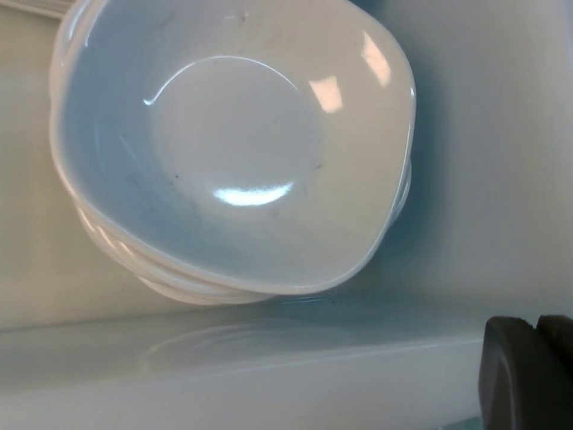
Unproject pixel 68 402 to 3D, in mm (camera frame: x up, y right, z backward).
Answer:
(-47, -54, -139)

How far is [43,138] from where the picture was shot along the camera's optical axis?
0.277 m

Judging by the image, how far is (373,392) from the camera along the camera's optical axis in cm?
16.1

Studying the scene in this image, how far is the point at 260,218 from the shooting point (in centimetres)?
20.8

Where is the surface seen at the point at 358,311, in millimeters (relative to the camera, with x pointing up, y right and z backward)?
(-49, 37, -273)

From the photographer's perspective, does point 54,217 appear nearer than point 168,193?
No

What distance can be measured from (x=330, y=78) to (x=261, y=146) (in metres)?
0.040

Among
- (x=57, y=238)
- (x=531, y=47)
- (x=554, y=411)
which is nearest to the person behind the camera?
(x=554, y=411)

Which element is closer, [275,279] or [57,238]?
[275,279]

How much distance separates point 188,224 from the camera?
19.6cm

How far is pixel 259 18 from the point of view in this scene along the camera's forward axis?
21.6 centimetres

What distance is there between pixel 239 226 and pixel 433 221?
0.105 meters

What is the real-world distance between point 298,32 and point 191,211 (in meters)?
0.084

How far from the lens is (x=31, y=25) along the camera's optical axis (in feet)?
0.940

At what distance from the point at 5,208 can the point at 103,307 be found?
0.216 ft

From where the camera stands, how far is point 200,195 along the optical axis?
0.677 feet

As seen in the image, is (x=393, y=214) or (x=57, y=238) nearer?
(x=393, y=214)

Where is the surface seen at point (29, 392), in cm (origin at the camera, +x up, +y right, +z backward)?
(-4.5, -6.5, -14.1)

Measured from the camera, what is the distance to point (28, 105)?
27.9 cm

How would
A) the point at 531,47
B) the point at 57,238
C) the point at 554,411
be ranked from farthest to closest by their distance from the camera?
1. the point at 57,238
2. the point at 531,47
3. the point at 554,411

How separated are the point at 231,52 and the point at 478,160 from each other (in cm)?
11.3

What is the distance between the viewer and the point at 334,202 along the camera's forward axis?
20.8cm

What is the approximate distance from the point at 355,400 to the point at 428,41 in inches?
6.93
